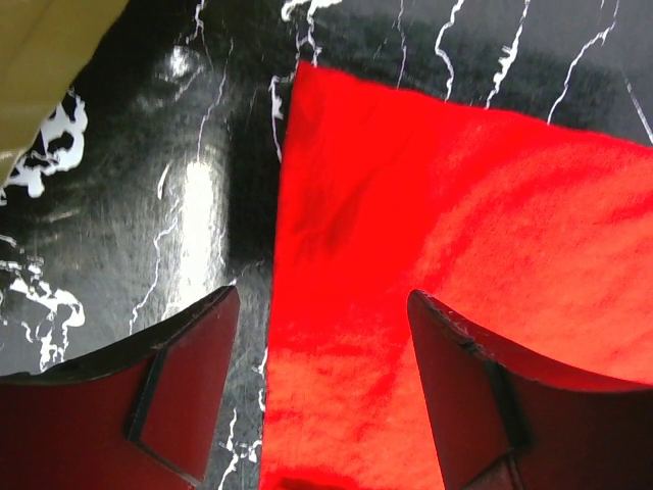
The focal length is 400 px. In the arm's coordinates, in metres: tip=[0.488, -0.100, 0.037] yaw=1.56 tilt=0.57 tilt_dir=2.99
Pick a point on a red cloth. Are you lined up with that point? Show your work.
Red cloth: pixel (508, 214)
Where the gripper would land: (318, 279)
Error right in the picture ≈ 0.080 m
Error up in the picture ≈ 0.028 m
Picture right, in the arm's axes = (cos(yaw), sin(yaw)) = (cos(1.56), sin(1.56)) = (0.011, 1.000)
Picture up, in the arm's axes = (-sin(yaw), cos(yaw)) = (-1.000, 0.011)
Move = error right × picture right + error up × picture up = 0.080 × (0.011, 1.000) + 0.028 × (-1.000, 0.011) = (-0.027, 0.080) m
Goal = tip + move = (0.488, -0.100) + (-0.027, 0.080) = (0.461, -0.020) m
Length of the move = √((-0.027)² + 0.080²) = 0.084 m
Lined up (within 0.02 m)? 0.084 ≥ 0.02, so no
